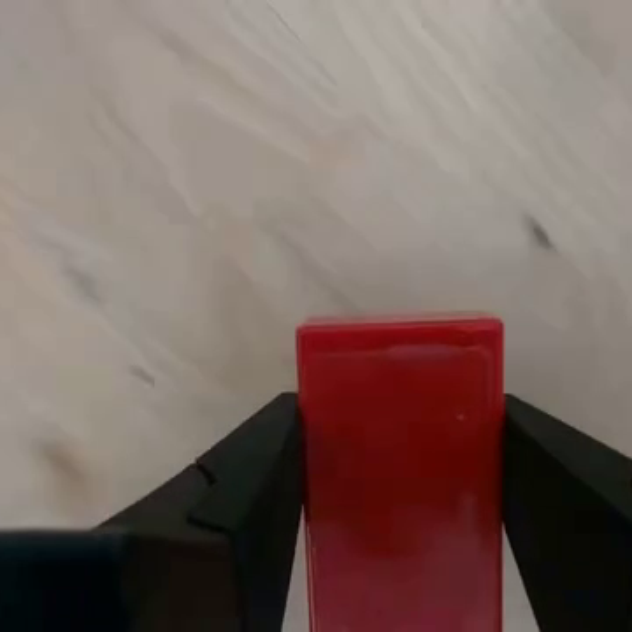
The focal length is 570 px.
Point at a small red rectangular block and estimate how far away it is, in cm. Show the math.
Pixel: (401, 388)
Opposite edges: (308, 478), (499, 473)
Size in pixels = √((499 - 308)² + (478 - 473)²) = 191 px
Physical size ≈ 3.1 cm
Distance = focal length · physical size / size in pixels = 570 · 3.1 / 191 = 9.3 cm
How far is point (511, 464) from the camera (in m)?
0.09
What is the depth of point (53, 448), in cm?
14.5
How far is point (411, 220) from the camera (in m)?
0.13
